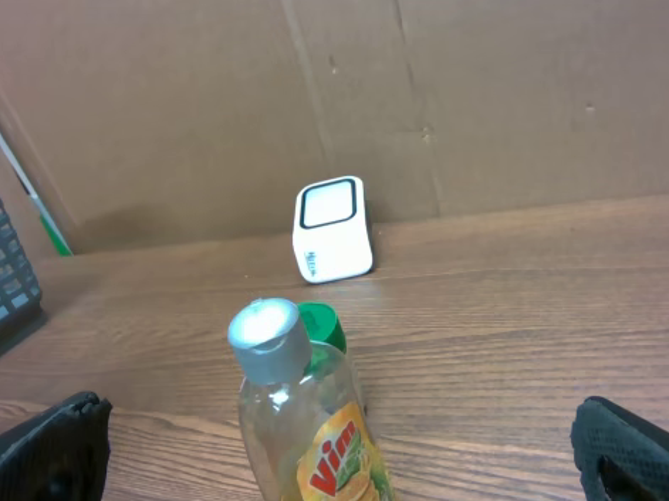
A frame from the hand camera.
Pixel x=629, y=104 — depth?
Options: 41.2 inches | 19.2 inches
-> 19.2 inches
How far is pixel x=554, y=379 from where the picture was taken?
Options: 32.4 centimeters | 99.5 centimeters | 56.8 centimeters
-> 32.4 centimeters
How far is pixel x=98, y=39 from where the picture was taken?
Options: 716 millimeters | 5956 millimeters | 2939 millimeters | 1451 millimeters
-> 716 millimeters
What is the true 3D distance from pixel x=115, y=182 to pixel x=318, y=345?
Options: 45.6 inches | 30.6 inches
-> 30.6 inches
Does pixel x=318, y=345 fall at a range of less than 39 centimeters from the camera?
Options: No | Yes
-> Yes
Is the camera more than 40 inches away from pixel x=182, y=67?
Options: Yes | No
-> No
